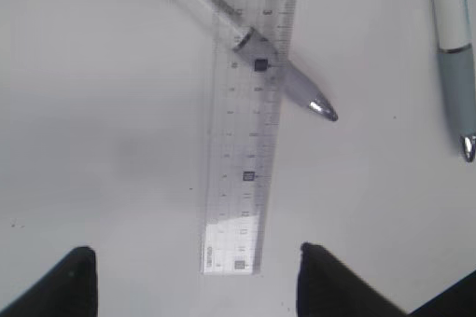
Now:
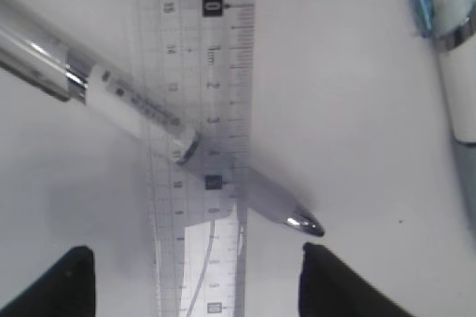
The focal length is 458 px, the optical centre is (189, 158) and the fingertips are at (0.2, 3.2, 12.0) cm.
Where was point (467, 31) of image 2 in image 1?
out of view
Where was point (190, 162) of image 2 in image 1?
[245, 47]
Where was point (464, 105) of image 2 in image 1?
[447, 19]
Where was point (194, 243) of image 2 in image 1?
[240, 116]
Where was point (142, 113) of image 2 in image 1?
[215, 4]
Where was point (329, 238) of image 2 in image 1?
[340, 124]
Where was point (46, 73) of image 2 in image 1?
out of view
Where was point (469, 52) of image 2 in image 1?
out of view
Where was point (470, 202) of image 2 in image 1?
[449, 102]
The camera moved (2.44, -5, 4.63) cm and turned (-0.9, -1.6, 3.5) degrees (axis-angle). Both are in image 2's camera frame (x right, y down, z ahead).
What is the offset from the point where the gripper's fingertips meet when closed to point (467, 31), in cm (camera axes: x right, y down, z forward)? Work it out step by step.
Match in image 1: out of view, so can't triangulate
Depth by eye ~ 12.7 cm
Right of the camera = (x - centre x) * depth / focal length = (467 - 189) * 12.7 / 458 = 7.7 cm
Down from the camera = (y - centre y) * depth / focal length = (31 - 158) * 12.7 / 458 = -3.5 cm
Offset = (right, down, depth) - fingertips = (7.7, -3.5, 12.7) - (0.2, 3.2, 12.0) = (7.5, -6.7, 0.7) cm
Would the fingertips close on that exact spot? no
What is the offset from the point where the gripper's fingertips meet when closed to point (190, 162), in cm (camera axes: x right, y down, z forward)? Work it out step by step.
Match in image 1: (245, 47)
Lens distortion: small
Corrected for the turn = (245, 47) rotated by (0.9, 1.6, -3.5) degrees = (251, 35)
Parallax in y = 35 - 162 = -127 px
Pixels from centre = 35 - 158 = -123 px
Depth = (focal length * move down - pixels from centre * move ahead) / parallax = (458 * (-5) - (-123) * 4.63) / (-127) = (-2290 - (-569.49)) / (-127) = -1720.51 / (-127) = 13.5 cm
Right of the camera = (x - centre x) * depth / focal length = (190 - 189) * 13.5 / 458 = 0.0 cm
Down from the camera = (y - centre y) * depth / focal length = (162 - 158) * 13.5 / 458 = 0.1 cm
Offset = (right, down, depth) - fingertips = (0.0, 0.1, 13.5) - (0.2, 3.2, 12.0) = (-0.2, -3.1, 1.5) cm
Would the fingertips close on that exact spot? no
